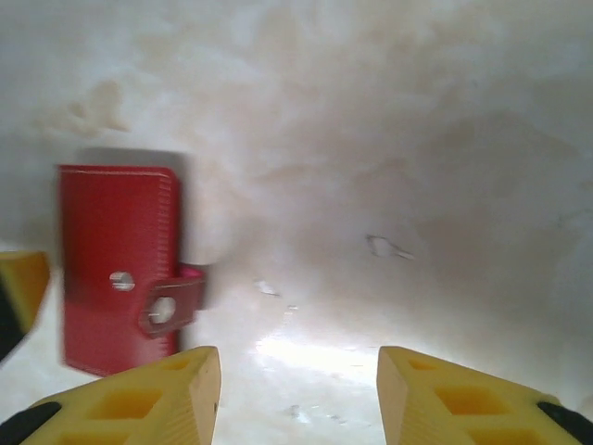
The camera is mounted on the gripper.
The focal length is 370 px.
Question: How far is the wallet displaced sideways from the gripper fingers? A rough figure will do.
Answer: left 8 cm

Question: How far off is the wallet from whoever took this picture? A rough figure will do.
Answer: ~17 cm

